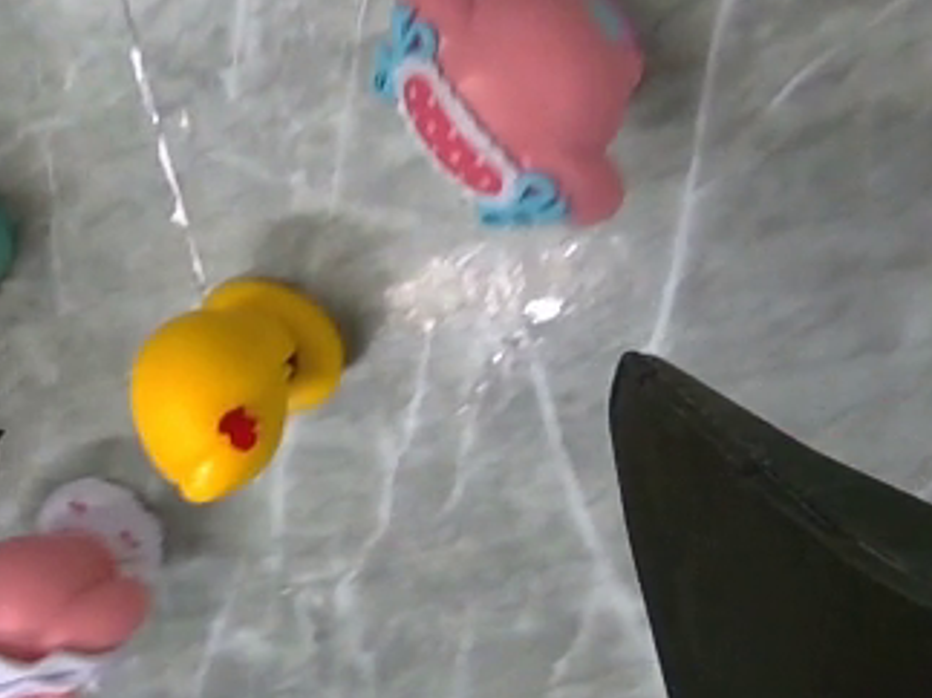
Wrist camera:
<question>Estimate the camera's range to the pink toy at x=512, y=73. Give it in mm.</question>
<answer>around 195 mm</answer>
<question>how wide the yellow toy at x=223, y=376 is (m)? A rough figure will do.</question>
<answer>around 0.03 m</answer>
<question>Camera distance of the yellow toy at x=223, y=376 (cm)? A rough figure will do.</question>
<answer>around 24 cm</answer>
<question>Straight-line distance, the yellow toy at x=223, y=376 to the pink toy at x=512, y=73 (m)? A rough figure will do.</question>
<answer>around 0.09 m</answer>
